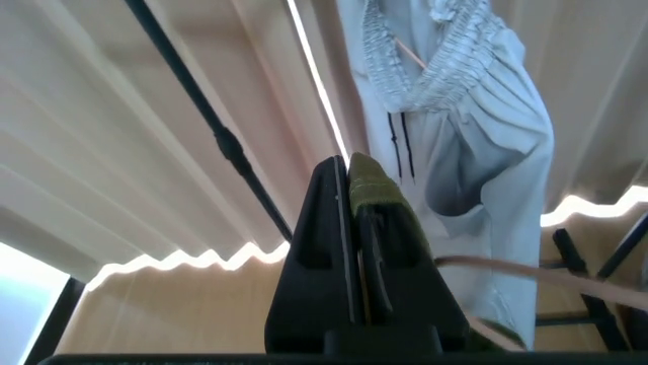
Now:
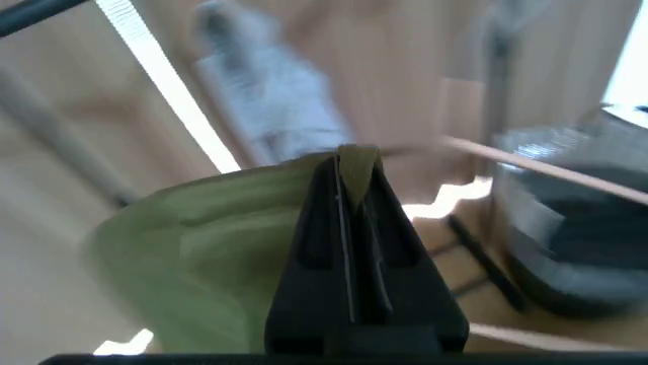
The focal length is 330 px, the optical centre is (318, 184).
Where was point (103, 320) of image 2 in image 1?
[190, 228]
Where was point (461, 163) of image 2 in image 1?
[609, 180]
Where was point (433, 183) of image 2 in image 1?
[562, 192]
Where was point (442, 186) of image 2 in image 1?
[570, 196]
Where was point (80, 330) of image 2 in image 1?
[170, 230]
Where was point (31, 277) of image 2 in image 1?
[141, 175]
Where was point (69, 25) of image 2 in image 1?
out of view
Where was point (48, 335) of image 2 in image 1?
[146, 226]
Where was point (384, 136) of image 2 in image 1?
hidden
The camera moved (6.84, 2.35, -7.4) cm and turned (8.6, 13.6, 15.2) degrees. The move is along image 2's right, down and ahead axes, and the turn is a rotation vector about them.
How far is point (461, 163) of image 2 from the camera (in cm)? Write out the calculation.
Match in image 1: (609, 180)
Lens distortion: too large to triangulate
Depth by eye ≈ 114.3 cm
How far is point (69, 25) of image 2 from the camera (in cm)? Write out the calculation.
Match in image 1: out of view, so can't triangulate
Depth by eye ≈ 56.3 cm
